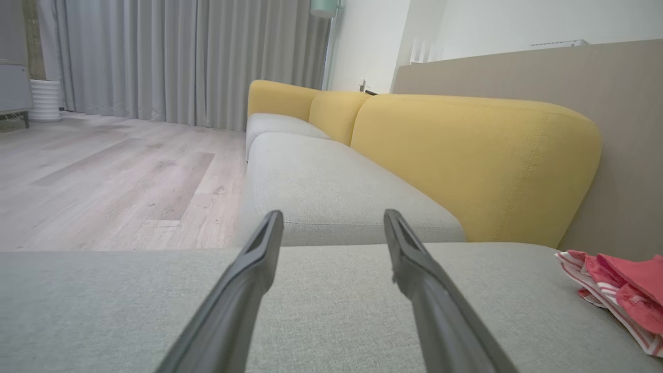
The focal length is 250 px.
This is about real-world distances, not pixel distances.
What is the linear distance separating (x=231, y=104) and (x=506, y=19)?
291.1cm

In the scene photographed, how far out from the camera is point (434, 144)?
889mm

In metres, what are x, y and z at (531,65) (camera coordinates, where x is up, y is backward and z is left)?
(0.479, -0.880, -0.724)

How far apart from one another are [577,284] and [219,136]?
116.95 inches

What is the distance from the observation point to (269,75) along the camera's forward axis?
319.4cm

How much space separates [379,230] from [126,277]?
44.0 cm

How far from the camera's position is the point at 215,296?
67 mm

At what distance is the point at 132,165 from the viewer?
152.1 cm

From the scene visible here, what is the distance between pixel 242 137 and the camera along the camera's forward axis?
291.9cm

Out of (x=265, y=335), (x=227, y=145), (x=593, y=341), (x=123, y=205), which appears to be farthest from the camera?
(x=227, y=145)

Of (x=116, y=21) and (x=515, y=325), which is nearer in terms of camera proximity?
(x=515, y=325)

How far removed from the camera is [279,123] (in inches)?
74.46

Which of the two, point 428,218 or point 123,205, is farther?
point 123,205

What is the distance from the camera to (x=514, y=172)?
625mm

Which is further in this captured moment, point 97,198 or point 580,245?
point 97,198

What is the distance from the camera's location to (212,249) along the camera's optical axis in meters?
0.346

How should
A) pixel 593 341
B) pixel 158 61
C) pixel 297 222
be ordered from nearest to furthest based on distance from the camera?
pixel 593 341, pixel 297 222, pixel 158 61

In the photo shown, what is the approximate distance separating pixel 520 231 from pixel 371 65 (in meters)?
1.849

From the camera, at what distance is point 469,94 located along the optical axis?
3.751 ft

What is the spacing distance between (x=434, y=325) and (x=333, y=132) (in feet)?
6.104

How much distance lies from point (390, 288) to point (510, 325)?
4.96 inches

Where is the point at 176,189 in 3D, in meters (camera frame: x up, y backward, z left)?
(0.043, -1.315, 0.807)

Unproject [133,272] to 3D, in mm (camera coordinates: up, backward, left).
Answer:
(-78, -258, 205)
